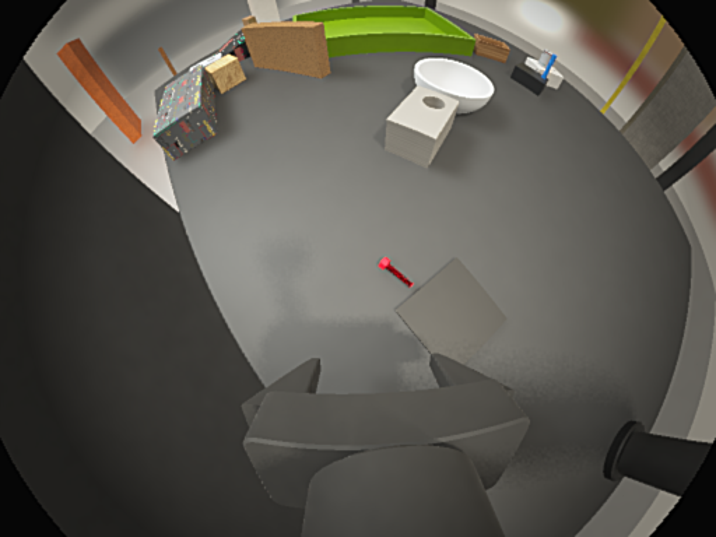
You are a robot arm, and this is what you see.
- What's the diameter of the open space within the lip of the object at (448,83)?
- 10.0 cm
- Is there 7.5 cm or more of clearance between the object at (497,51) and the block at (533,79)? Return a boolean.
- False
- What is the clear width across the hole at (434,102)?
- 2.6 cm
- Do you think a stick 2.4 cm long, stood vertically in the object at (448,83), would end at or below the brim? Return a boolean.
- True
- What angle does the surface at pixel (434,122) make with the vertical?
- 89°
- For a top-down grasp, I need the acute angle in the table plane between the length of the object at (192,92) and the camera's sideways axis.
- 65°
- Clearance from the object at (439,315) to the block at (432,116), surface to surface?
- 10.3 cm
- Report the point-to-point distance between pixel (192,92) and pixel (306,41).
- 18.4 cm
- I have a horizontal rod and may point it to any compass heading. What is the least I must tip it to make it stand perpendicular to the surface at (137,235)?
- 0°
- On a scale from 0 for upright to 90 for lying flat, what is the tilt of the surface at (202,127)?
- 0°
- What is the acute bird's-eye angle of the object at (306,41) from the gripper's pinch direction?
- 37°
